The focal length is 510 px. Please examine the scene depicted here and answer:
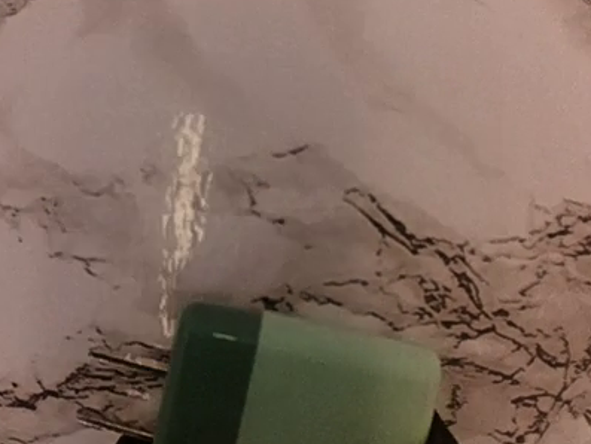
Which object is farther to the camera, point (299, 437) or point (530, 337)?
point (530, 337)

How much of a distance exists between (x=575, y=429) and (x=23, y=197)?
0.478 ft

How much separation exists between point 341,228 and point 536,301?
2.08 inches

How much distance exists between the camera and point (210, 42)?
114 millimetres

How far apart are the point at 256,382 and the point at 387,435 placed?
25 mm

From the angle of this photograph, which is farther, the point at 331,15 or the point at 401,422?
the point at 331,15

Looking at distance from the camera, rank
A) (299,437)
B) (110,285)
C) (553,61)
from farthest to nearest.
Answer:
(553,61)
(110,285)
(299,437)

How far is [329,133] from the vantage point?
114 mm

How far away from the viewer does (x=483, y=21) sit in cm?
12.6

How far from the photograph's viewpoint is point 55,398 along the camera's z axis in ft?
0.32

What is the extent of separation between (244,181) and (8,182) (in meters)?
0.05

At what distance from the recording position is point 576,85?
0.421 feet

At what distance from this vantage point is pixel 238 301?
0.11 metres

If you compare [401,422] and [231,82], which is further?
[231,82]

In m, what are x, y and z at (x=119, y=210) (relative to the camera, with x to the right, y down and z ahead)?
(-0.037, -0.002, 0.105)

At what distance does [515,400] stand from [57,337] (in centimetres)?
10.6

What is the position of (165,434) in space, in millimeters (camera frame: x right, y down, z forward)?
(-21, 35, 79)

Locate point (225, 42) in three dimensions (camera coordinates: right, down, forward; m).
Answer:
(-0.016, -0.042, 0.114)

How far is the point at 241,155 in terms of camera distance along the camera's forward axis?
111 mm

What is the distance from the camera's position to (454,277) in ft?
0.37

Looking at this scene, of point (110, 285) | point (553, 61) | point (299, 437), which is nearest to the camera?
point (299, 437)

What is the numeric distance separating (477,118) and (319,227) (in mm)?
49

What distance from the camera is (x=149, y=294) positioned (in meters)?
0.10
